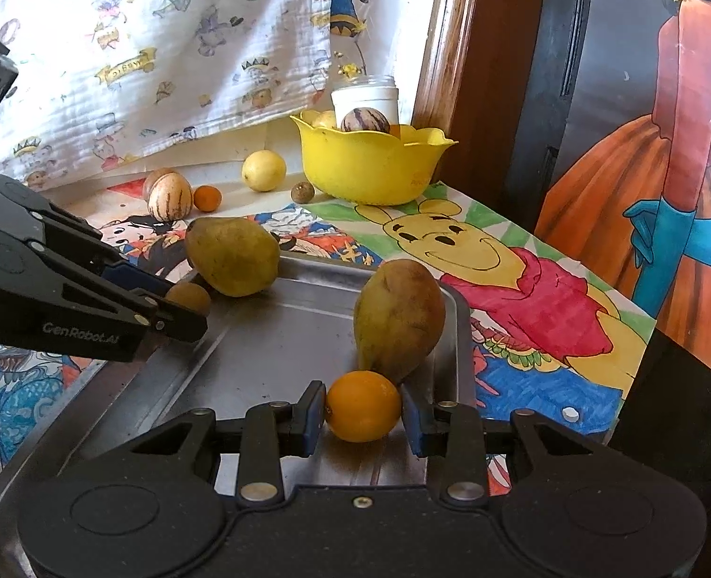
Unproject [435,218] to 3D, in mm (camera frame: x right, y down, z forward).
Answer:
(102, -91, 439)

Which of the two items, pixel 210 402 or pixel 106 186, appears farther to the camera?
pixel 106 186

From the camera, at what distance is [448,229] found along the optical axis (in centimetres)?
41.4

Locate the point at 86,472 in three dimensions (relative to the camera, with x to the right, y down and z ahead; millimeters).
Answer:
(-55, 36, 48)

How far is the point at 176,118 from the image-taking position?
36.2cm

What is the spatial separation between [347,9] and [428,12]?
0.433ft

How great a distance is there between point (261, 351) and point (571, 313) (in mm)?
276

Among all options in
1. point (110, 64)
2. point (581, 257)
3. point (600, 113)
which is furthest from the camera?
point (581, 257)

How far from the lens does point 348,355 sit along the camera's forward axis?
8.21 inches

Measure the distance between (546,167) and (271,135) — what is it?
495mm

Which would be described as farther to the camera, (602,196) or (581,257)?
(581,257)

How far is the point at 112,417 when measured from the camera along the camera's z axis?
0.468 feet

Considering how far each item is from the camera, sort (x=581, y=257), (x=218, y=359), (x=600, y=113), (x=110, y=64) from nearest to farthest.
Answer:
(x=218, y=359) < (x=110, y=64) < (x=600, y=113) < (x=581, y=257)

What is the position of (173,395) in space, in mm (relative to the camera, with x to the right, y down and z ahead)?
(-97, 55, 165)

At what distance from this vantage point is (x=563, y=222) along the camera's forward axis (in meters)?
0.58

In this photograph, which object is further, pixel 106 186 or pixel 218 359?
pixel 106 186

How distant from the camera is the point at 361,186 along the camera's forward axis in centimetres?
39.6

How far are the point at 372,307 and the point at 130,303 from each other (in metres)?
0.12

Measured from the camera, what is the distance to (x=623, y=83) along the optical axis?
398 mm

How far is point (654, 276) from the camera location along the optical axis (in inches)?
18.01

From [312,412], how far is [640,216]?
0.64 metres

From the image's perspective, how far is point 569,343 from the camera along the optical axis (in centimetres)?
24.2

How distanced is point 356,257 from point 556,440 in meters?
0.25
